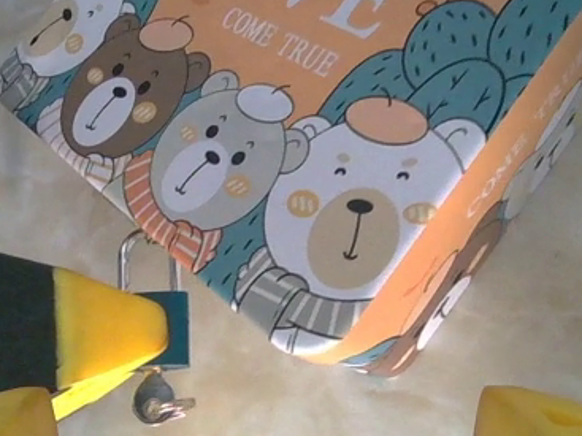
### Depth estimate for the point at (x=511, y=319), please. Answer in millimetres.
202 millimetres

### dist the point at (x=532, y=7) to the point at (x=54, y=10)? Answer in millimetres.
170 millimetres

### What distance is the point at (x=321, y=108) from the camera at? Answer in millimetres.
169 millimetres

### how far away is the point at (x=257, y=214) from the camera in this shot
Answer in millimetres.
165 millimetres

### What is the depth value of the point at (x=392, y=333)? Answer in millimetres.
168 millimetres

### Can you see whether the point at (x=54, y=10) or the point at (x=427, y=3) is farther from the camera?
the point at (x=54, y=10)

